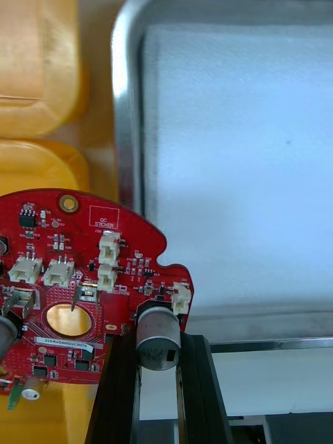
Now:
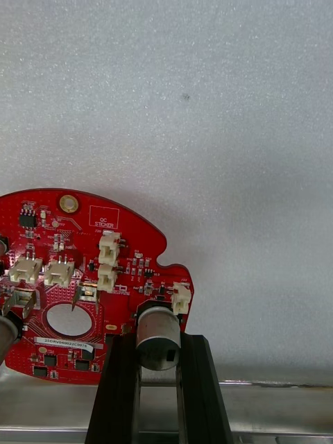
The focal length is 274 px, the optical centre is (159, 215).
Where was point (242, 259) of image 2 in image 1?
[315, 231]
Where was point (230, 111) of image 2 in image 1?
[311, 148]
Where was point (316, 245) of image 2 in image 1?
out of view
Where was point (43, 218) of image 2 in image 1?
moved
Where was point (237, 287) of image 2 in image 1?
[312, 249]
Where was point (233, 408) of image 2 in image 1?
[314, 326]
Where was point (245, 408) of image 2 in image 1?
[321, 326]
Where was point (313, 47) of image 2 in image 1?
out of view
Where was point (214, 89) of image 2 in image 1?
[302, 137]
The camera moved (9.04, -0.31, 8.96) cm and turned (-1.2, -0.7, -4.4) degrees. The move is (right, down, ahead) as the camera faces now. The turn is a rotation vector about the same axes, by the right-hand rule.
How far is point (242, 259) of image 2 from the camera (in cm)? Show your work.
In image 1: (315, 231)
Lens distortion: small
Without the rotation = (315, 231) rotated by (1.2, 0.7, 4.4) degrees = (318, 237)
Shift in x = 318 − 242 = 76 px
Pixels from centre = 318 − 159 = 159 px
Depth = (focal length × move right − pixels from centre × move ahead) ÷ shift = (274 × 9.04 − 159 × 8.96) ÷ 76 = (2476.96 − 1424.64) ÷ 76 = 1052.32 ÷ 76 = 13.8 cm
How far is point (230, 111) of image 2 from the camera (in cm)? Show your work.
In image 1: (311, 148)
Lens distortion: small
Without the rotation = (311, 148) rotated by (1.2, 0.7, 4.4) degrees = (321, 154)
Shift in x = 321 − 230 = 91 px
Pixels from centre = 321 − 159 = 162 px
Depth = (focal length × move right − pixels from centre × move ahead) ÷ shift = (274 × 9.04 − 162 × 8.96) ÷ 91 = (2476.96 − 1451.52) ÷ 91 = 1025.44 ÷ 91 = 11.3 cm
